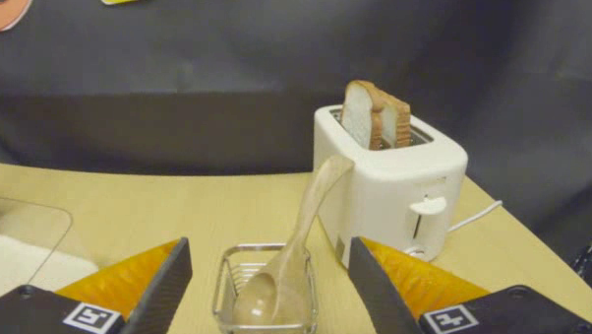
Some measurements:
Depth reading at pixel (64,137)? Roughly is fine. Spell it out. -> twenty-one inches
Work out whether pixel (300,143) or pixel (428,25) is the more distant one. -> pixel (300,143)
Need depth of pixel (137,92) from the camera. Roughly is fine. Spell it out. -> nineteen inches
distance from camera to pixel (169,79)? Roughly is fine. Spell it out. -> eighteen inches
